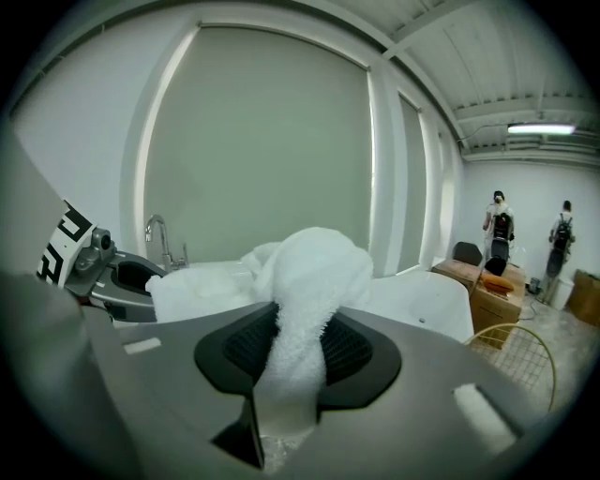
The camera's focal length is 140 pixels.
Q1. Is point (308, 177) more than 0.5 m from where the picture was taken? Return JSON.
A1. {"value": true}

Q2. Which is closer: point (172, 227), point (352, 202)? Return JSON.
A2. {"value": "point (172, 227)"}

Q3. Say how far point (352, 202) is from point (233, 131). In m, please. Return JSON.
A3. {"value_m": 0.867}

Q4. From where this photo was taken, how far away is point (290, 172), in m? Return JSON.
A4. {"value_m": 0.760}

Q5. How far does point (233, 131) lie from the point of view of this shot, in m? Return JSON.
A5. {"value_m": 0.593}

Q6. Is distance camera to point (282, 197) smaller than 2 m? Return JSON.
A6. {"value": true}

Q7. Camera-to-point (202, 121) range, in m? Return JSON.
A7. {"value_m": 0.515}

